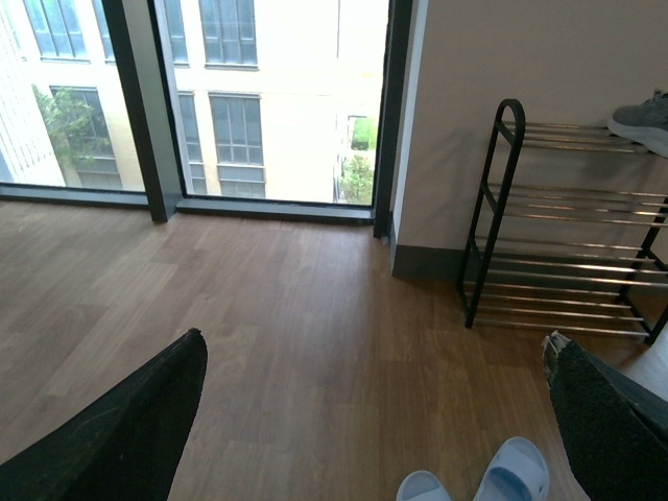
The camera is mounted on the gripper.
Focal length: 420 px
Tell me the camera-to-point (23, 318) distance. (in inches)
38.6
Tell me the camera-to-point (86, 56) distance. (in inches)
56.5
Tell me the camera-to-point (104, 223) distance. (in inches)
54.9
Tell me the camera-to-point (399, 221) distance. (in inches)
43.1
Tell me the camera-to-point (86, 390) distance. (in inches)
32.1
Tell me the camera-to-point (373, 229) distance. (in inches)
54.3
